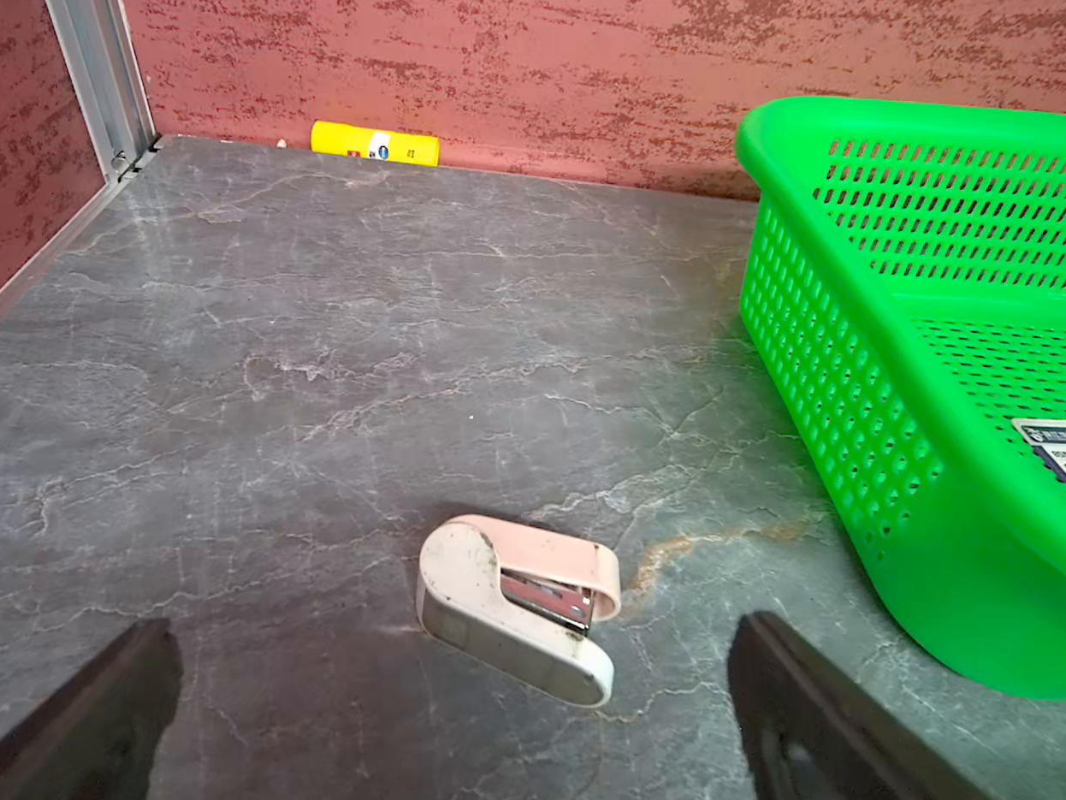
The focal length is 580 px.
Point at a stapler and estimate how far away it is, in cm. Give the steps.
Position in the image: (513, 607)
Edges: (415, 582), (593, 625)
Apparent size = √((593 − 415)² + (625 − 582)²) = 183 px
Actual size ≈ 5.7 cm
Depth = focal length × actual size ÷ apparent size = 580 × 5.7 ÷ 183 = 18.1 cm
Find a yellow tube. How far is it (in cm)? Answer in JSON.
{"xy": [376, 142], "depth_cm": 43.5}
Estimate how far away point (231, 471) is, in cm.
23.1
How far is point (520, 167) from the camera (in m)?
0.463
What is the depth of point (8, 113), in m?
0.360
